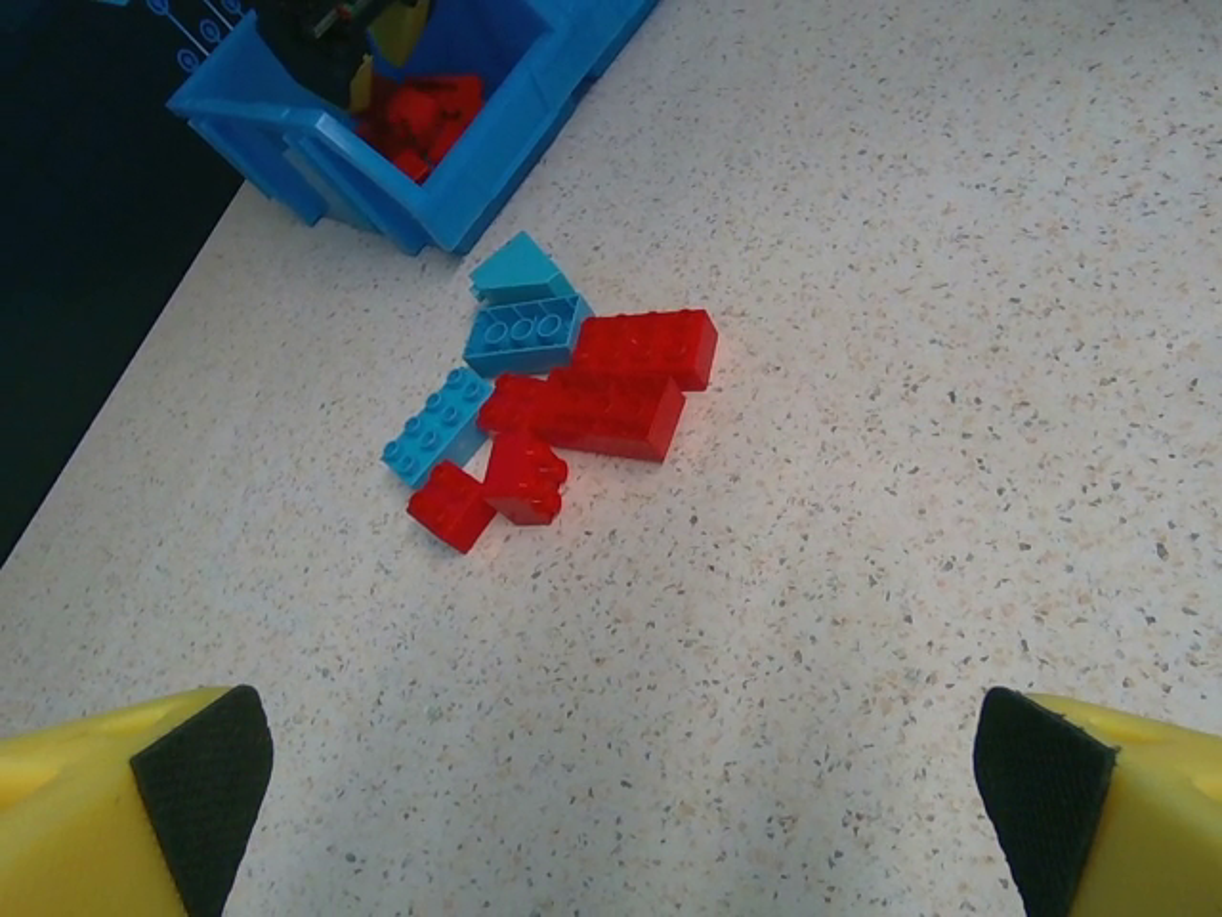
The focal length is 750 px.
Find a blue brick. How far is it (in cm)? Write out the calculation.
Pixel: (443, 430)
Opposite edges: (403, 480), (487, 384)
Size in pixels = sqrt((487 - 403)^2 + (480 - 384)^2) = 128 px
True size ≈ 6.2 cm
Distance from the camera = focal length * true size / size in pixels = 750 * 6.2 / 128 = 36.3 cm
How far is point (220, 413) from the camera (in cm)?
49.8
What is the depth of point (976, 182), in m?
0.325
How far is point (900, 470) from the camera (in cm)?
27.9
